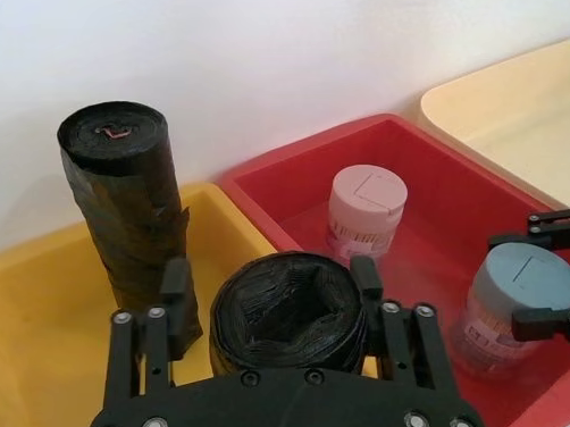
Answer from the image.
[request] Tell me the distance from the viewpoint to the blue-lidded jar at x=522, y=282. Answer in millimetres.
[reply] 253 mm
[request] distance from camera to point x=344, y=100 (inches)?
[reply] 15.0 in
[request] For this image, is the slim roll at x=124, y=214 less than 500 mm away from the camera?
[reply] Yes
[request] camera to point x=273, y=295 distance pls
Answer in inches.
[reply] 6.0 in
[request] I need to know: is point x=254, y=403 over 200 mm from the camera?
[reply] No
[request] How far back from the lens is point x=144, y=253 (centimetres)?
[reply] 21.5 cm
